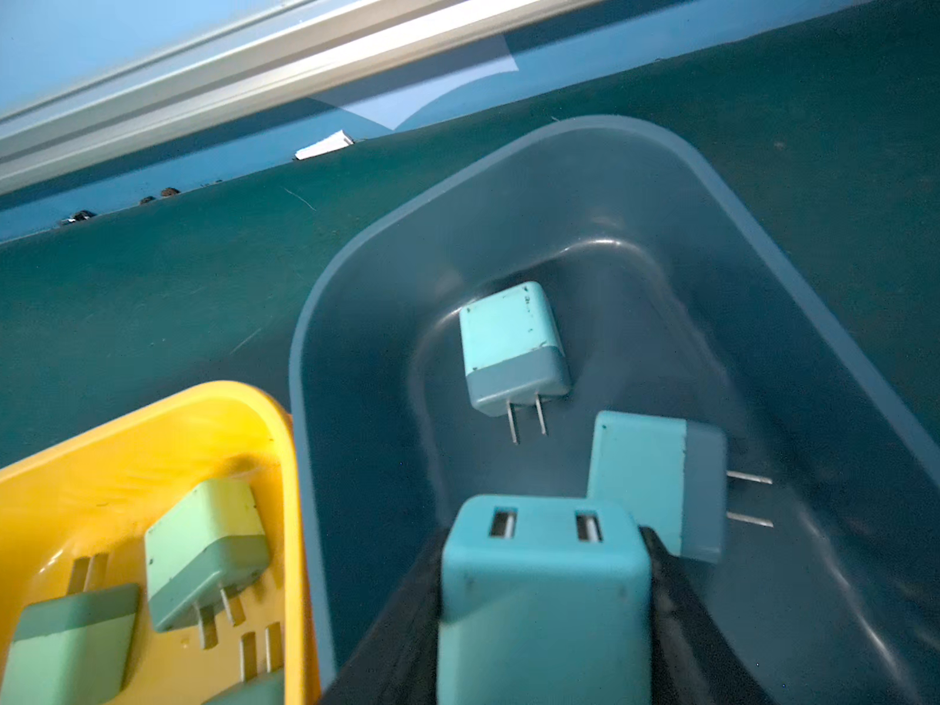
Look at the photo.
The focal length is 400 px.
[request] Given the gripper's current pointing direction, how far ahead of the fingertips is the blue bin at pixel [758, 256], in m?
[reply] 0.051m
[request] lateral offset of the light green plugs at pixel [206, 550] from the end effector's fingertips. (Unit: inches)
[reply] Left 5.8in
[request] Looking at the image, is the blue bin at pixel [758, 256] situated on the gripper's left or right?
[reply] Right
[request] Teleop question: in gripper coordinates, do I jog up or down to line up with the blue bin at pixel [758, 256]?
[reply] Up
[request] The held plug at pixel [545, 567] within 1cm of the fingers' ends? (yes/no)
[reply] No
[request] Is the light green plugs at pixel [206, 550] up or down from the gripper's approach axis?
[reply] Down
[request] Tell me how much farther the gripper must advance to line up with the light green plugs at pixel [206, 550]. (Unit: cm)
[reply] 5.2cm
